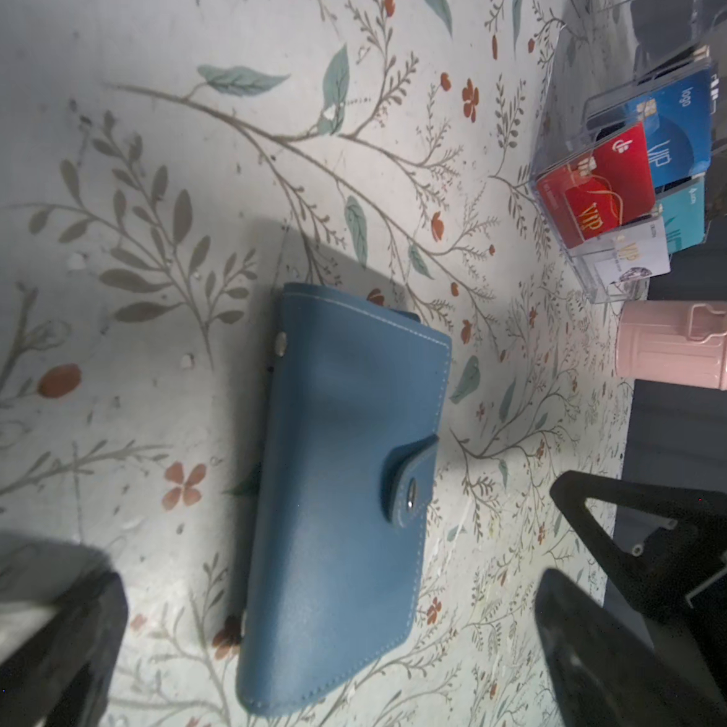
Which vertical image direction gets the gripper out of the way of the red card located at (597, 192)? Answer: Down.
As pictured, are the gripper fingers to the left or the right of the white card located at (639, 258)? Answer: Left.
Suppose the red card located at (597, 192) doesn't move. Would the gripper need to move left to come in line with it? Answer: No.
